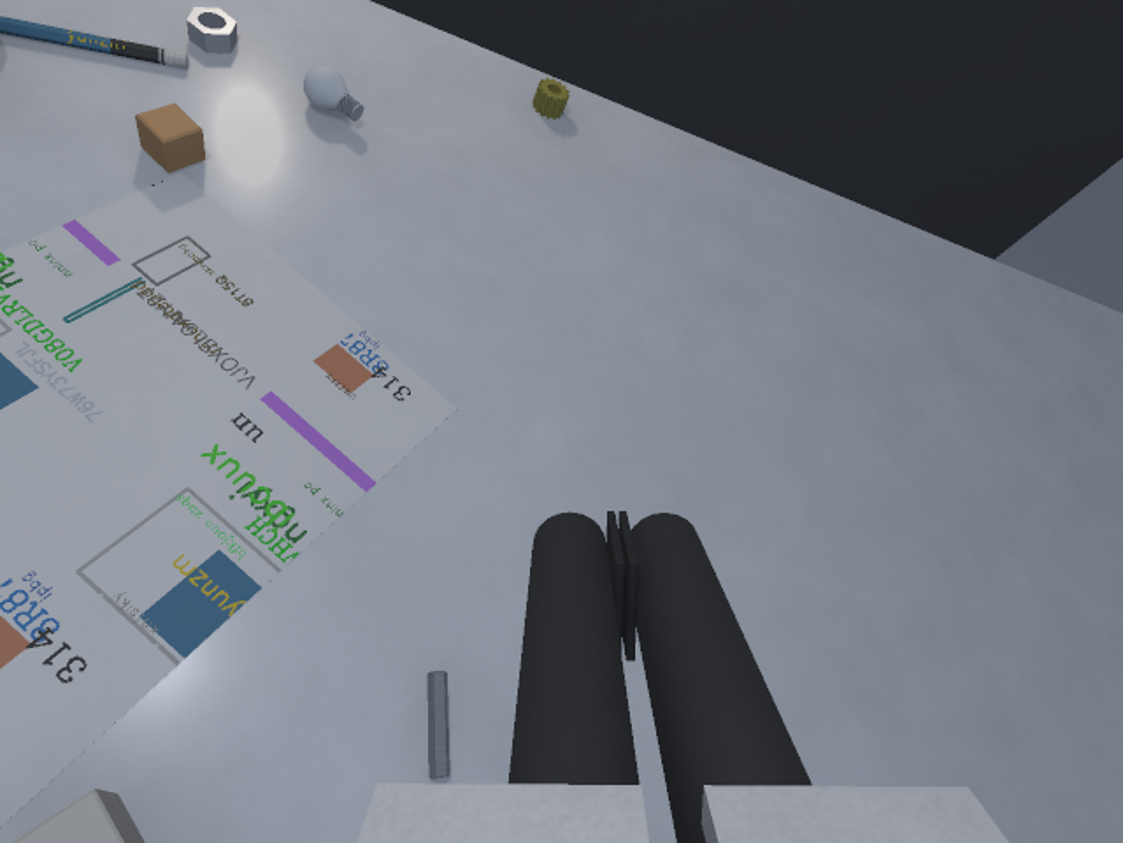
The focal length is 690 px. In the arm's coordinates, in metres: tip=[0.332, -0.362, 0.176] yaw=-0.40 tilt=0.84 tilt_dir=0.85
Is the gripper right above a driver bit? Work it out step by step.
Driver bit: pixel (437, 726)
Where the gripper would land, going straight down: (420, 711)
Gap right in the image ≈ 0.006 m
Gap up in the image ≈ -0.006 m
Image right, in the arm's axes = (cos(yaw), sin(yaw)) = (cos(-0.40), sin(-0.40)) = (0.921, -0.389)
Image up, in the arm's axes = (-sin(yaw), cos(yaw)) = (0.389, 0.921)
Move = gap right × image right + gap up × image up = 0.006 × (0.921, -0.389) + (-0.006) × (0.389, 0.921) = (0.003, -0.008) m
Target = tip + move = (0.332, -0.362) + (0.003, -0.008) = (0.335, -0.370) m
Distance to move = √(0.003² + (-0.008)²) = 0.009 m
Lined up (within 0.02 m)? 0.009 < 0.02, so yes
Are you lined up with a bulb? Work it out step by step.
Bulb: pixel (330, 92)
Where the gripper would land, going straight down: (420, 711)
Gap right in the image ≈ -0.101 m
Gap up in the image ≈ 0.359 m
Image right, in the arm's axes = (cos(yaw), sin(yaw)) = (cos(-0.40), sin(-0.40)) = (0.921, -0.389)
Image up, in the arm's axes = (-sin(yaw), cos(yaw)) = (0.389, 0.921)
Move = gap right × image right + gap up × image up = -0.101 × (0.921, -0.389) + 0.359 × (0.389, 0.921) = (0.047, 0.370) m
Target = tip + move = (0.332, -0.362) + (0.047, 0.370) = (0.379, 0.008) m
Distance to move = √(0.047² + 0.370²) = 0.373 m
Lined up (within 0.02 m)? 0.373 ≥ 0.02, so no
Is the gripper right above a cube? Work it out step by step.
Cube: pixel (171, 137)
Where the gripper would land, going straight down: (420, 711)
Gap right in the image ≈ -0.171 m
Gap up in the image ≈ 0.278 m
Image right, in the arm's axes = (cos(yaw), sin(yaw)) = (cos(-0.40), sin(-0.40)) = (0.921, -0.389)
Image up, in the arm's axes = (-sin(yaw), cos(yaw)) = (0.389, 0.921)
Move = gap right × image right + gap up × image up = -0.171 × (0.921, -0.389) + 0.278 × (0.389, 0.921) = (-0.049, 0.323) m
Target = tip + move = (0.332, -0.362) + (-0.049, 0.323) = (0.283, -0.039) m
Distance to move = √((-0.049)² + 0.323²) = 0.327 m
Lined up (within 0.02 m)? 0.327 ≥ 0.02, so no
